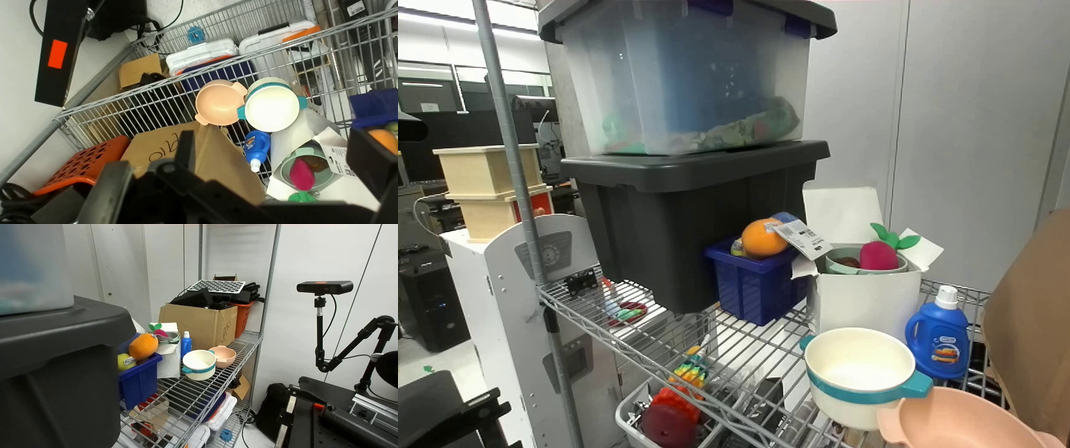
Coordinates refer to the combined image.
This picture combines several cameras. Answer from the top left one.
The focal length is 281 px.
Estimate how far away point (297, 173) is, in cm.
66.3
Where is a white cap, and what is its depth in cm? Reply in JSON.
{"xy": [254, 165], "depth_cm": 68.7}
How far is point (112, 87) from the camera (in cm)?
117.1
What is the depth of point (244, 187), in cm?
78.0
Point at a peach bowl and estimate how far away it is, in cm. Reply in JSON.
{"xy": [219, 104], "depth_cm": 72.9}
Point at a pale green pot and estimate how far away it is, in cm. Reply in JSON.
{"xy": [324, 180], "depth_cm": 65.3}
